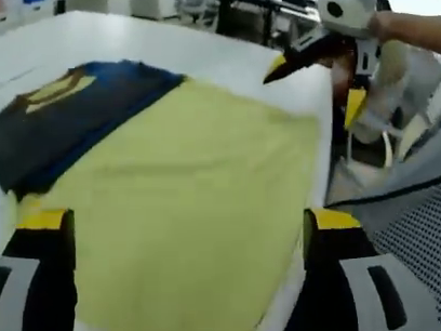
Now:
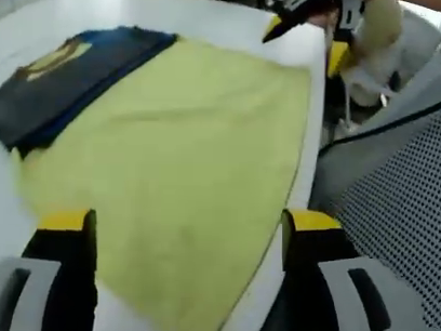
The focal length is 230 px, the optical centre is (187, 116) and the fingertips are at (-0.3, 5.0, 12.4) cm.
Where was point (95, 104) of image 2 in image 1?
[96, 150]
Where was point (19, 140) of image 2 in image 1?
[16, 181]
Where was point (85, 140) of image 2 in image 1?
[85, 190]
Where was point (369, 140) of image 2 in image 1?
[377, 204]
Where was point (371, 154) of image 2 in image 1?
[377, 217]
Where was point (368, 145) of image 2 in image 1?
[375, 208]
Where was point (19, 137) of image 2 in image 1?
[16, 178]
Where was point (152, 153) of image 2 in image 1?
[154, 211]
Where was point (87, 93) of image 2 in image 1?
[87, 136]
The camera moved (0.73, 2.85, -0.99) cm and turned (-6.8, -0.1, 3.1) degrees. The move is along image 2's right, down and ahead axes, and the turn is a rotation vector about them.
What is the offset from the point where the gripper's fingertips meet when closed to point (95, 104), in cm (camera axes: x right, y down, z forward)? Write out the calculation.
In image 1: (96, 150)
Lens distortion: too large to triangulate
Depth by eye ≈ 25.7 cm
Right of the camera ≈ -10.9 cm
Down from the camera ≈ -1.4 cm
Offset = (right, down, depth) - fingertips = (-10.9, -1.4, 25.7) - (-0.3, 5.0, 12.4) = (-10.6, -6.4, 13.3) cm
If I closed now, would that point be between the fingertips? no
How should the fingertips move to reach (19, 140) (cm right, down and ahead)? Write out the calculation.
In image 1: (16, 181)
Lens distortion: too large to triangulate
Depth by eye ≈ 19.6 cm
Right of the camera ≈ -17.9 cm
Down from the camera ≈ 2.5 cm
Offset = (right, down, depth) - fingertips = (-17.9, 2.5, 19.6) - (-0.3, 5.0, 12.4) = (-17.6, -2.5, 7.2) cm
If I closed now, would that point be between the fingertips? no
